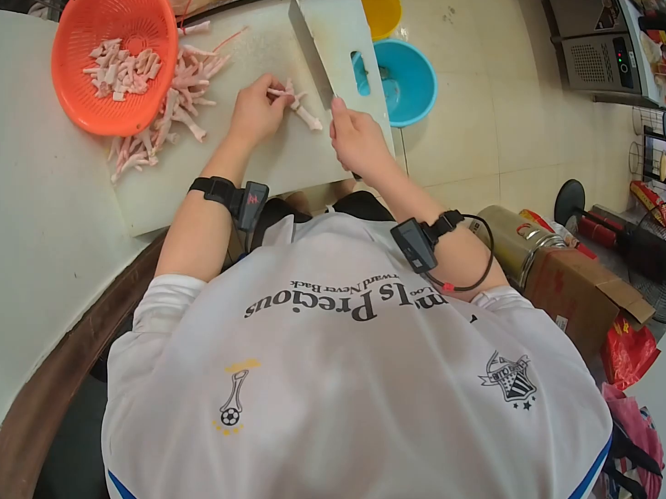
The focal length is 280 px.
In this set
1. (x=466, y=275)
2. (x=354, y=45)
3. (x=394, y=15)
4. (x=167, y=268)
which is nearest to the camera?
(x=167, y=268)

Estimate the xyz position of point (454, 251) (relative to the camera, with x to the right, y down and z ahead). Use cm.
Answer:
(16.1, 0.4, 34.8)

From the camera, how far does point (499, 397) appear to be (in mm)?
157

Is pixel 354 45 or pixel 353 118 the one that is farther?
pixel 354 45

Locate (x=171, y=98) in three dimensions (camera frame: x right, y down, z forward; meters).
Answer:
(-0.289, -0.268, 0.386)

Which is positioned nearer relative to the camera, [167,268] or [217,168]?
[167,268]

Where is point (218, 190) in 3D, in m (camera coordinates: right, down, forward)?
(-0.151, -0.078, 0.343)

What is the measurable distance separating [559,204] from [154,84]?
97.47 inches

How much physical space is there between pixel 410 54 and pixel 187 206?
1042mm

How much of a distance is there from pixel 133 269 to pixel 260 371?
0.494m

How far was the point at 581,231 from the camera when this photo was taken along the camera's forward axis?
1.596 metres

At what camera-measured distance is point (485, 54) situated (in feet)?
3.756

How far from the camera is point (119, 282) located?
44.5 centimetres

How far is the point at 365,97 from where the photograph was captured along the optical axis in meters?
0.471

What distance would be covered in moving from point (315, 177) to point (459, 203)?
129.4cm

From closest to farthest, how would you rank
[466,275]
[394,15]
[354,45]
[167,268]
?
[167,268] < [466,275] < [354,45] < [394,15]

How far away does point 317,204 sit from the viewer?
128.9cm

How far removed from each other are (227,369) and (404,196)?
0.968 feet

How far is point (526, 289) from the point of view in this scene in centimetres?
106.3

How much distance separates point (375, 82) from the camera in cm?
45.9

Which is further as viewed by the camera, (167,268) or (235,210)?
(235,210)

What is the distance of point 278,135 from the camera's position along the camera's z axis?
1.556 feet

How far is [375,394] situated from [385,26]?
46.19 inches
